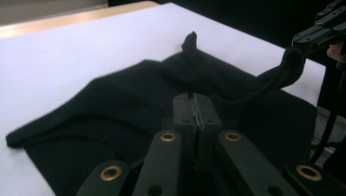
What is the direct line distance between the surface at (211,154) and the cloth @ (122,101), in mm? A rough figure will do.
~182 millimetres
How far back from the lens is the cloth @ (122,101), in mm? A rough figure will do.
~241 millimetres
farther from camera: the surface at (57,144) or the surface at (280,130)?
the surface at (280,130)
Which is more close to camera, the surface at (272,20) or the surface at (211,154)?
the surface at (211,154)
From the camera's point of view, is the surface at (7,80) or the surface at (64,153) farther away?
the surface at (7,80)
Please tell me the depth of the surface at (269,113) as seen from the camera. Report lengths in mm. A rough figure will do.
~268 millimetres
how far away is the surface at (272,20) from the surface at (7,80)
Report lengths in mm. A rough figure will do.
~1212 millimetres
